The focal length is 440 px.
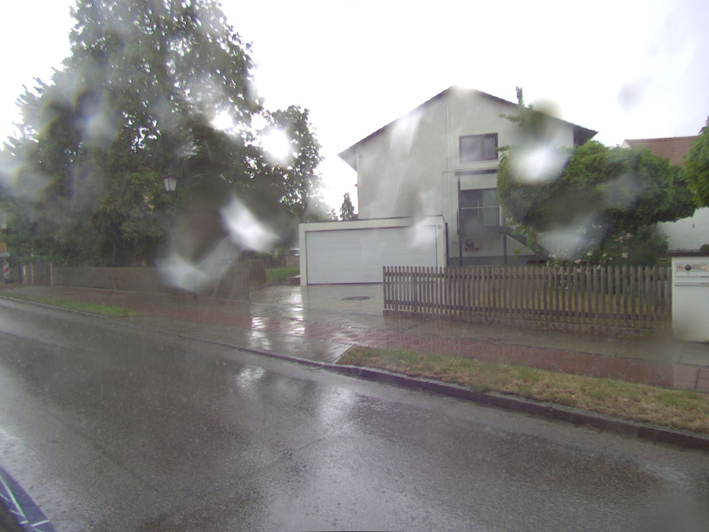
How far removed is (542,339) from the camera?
787cm

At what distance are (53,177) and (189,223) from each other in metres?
8.11

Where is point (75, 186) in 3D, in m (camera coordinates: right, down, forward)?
(-13.43, -3.70, 21.32)

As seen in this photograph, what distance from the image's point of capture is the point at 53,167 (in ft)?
70.7

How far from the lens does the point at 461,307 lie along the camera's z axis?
36.4 feet

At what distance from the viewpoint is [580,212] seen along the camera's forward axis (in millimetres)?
10696

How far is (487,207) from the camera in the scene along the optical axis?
904 inches

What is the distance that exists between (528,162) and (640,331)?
5.83 m

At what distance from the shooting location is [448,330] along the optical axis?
9236mm

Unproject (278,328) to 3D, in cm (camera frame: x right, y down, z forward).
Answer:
(-162, 130, 952)

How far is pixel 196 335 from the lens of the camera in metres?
9.18

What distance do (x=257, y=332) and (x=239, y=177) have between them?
14.2 meters

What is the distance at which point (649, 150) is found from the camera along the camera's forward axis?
12.0 meters

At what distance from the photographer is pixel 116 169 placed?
1928 cm

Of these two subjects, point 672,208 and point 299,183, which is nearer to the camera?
point 672,208

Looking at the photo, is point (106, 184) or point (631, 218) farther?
point (106, 184)

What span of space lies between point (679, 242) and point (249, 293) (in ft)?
91.2

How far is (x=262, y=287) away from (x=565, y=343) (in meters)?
13.2

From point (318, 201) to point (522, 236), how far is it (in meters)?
9.94

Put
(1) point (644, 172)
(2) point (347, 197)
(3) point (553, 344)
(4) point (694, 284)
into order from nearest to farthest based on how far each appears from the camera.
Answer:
(4) point (694, 284)
(3) point (553, 344)
(1) point (644, 172)
(2) point (347, 197)

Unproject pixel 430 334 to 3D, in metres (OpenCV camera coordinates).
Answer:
(1.62, 1.41, 9.44)

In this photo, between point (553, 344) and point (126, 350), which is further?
point (126, 350)

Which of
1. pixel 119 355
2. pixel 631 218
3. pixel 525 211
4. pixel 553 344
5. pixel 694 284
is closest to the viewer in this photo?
pixel 694 284
